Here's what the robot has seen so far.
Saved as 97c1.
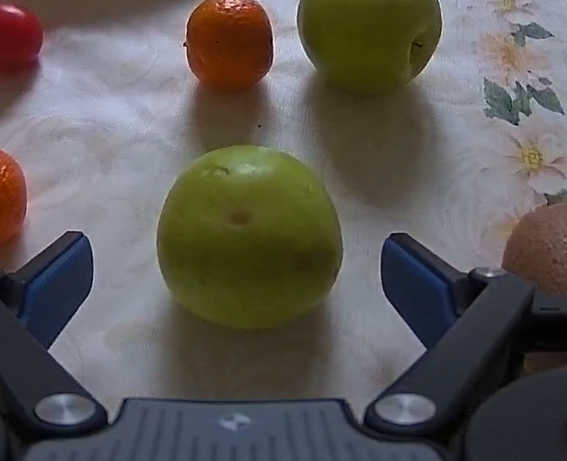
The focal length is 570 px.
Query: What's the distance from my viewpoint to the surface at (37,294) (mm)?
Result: 100
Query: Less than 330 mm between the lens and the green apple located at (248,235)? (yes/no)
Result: Yes.
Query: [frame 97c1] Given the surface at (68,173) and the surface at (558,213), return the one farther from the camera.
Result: surface at (68,173)
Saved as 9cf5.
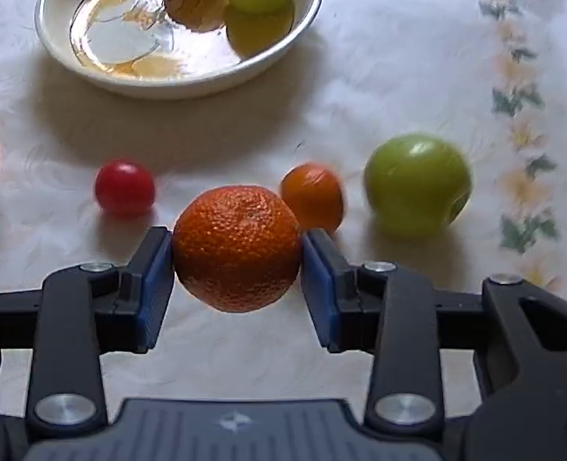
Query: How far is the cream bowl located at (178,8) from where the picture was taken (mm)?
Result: 381
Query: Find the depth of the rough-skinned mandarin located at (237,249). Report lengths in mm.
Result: 130
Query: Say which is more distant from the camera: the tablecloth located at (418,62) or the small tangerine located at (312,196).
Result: tablecloth
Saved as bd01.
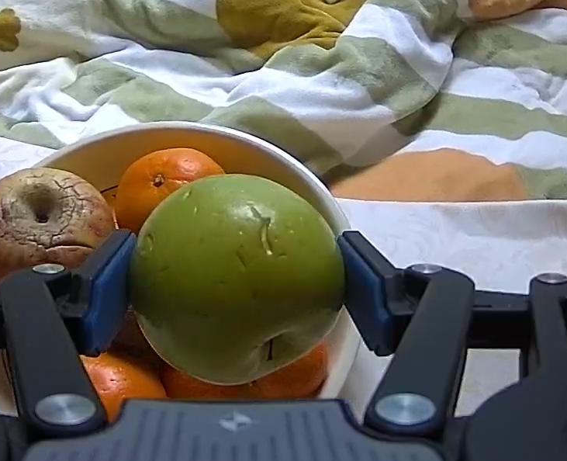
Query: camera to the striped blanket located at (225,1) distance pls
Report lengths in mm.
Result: 624
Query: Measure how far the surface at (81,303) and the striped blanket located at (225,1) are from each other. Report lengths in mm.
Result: 596
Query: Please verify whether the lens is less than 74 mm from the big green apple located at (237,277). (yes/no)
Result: No.
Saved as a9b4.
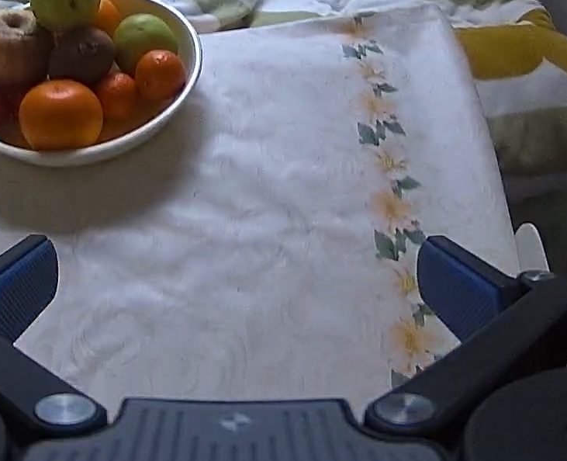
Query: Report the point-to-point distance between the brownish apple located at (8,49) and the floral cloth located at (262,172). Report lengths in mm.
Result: 202
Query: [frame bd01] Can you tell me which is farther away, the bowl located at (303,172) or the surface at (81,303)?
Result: bowl located at (303,172)
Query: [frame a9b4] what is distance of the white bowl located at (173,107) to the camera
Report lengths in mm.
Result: 377
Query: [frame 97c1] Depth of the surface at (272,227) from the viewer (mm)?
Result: 138
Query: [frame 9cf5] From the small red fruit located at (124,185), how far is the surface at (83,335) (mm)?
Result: 215
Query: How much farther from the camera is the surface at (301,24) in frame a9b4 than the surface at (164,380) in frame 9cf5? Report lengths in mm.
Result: 246
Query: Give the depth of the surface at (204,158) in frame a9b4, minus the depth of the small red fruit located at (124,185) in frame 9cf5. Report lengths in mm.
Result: 117
